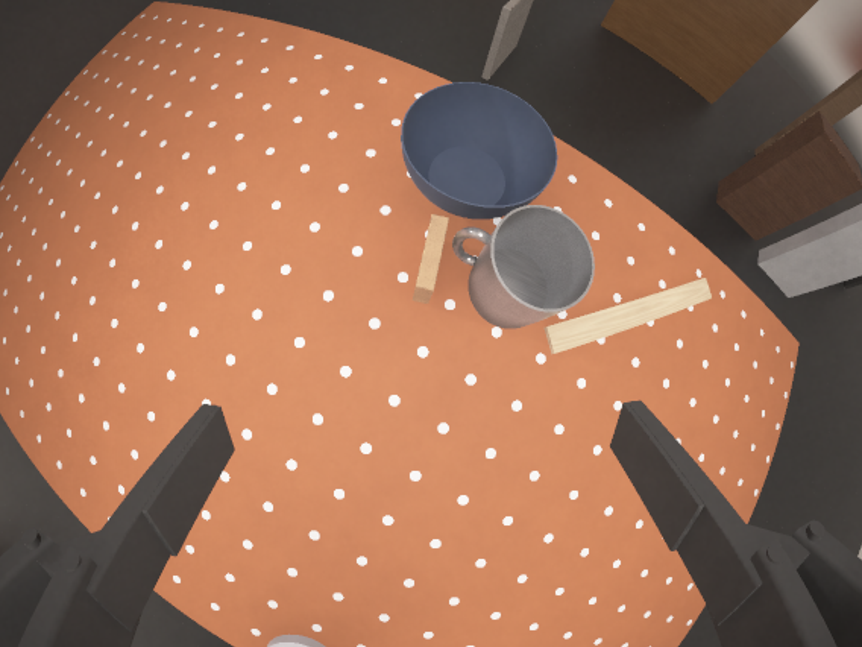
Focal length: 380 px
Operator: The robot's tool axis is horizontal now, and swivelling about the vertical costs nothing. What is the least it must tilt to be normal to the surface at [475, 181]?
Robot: Around 90 degrees
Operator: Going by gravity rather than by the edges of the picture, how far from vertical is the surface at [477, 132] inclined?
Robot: Around 36 degrees
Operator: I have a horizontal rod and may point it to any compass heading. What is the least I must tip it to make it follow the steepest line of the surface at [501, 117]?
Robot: Around 71 degrees
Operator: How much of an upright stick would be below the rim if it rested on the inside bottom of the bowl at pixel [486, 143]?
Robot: Around 8.1 cm
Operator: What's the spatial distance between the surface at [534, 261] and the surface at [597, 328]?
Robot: Around 10.5 cm
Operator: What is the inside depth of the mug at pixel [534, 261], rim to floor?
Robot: Around 10.2 cm
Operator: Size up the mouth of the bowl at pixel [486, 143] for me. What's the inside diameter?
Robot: Around 15.9 cm
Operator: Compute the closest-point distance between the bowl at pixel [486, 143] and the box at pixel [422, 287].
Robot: Around 0.9 cm
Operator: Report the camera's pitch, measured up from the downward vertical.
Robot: Around 11 degrees
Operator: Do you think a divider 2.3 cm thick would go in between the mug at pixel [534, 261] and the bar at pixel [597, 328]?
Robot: No
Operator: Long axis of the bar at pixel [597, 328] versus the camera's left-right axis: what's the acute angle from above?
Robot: Around 15 degrees
